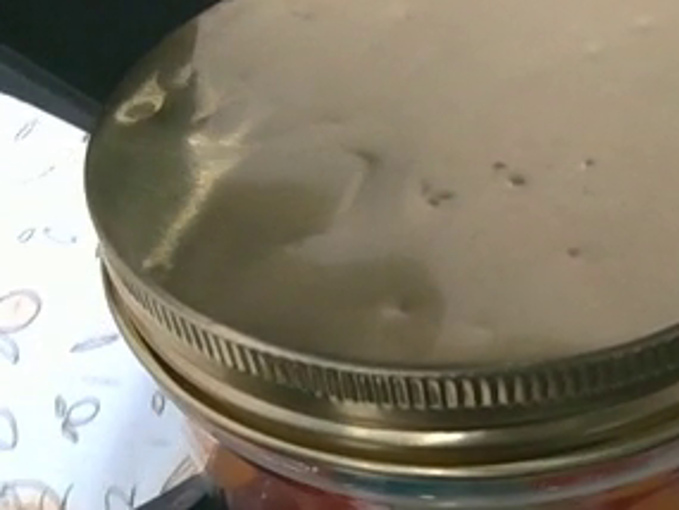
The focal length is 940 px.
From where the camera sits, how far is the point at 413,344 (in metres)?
0.075

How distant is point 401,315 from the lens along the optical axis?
0.077m

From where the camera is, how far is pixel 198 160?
3.85 inches

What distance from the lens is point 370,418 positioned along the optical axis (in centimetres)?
7.8

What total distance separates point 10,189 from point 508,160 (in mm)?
130

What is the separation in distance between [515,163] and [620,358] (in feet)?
0.082

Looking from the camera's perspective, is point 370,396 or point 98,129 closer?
point 370,396

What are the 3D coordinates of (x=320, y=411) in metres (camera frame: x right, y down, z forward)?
(-0.002, 0.013, 0.079)

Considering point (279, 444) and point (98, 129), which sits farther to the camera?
point (98, 129)

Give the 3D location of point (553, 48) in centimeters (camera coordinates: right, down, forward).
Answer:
(2.3, -2.2, 10.2)

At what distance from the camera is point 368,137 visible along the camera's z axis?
0.096m

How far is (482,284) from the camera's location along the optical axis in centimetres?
7.8

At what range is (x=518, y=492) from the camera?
0.263 ft

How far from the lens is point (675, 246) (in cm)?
7.8

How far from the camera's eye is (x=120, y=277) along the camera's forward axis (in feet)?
0.300

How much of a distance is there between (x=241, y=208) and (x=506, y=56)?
3.4 centimetres

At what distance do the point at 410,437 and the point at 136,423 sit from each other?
3.62 inches

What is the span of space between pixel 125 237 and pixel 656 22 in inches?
2.37

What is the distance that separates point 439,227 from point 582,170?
1.5 centimetres

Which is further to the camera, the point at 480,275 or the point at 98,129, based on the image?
the point at 98,129

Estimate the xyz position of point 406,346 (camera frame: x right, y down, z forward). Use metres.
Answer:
(0.005, 0.007, 0.075)
